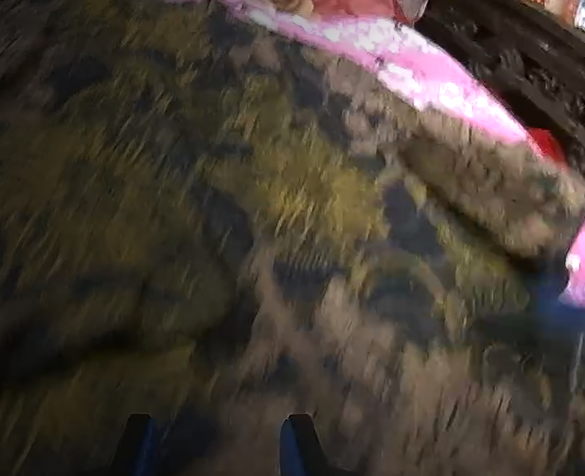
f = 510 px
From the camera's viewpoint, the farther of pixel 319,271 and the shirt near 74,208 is pixel 319,271.
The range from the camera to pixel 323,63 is 34.2 cm.
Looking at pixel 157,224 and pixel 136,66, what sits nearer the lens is pixel 157,224.
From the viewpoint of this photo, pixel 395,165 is 31.8 cm away.
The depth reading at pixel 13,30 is 19.8 cm.
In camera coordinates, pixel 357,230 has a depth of 24.8 cm.
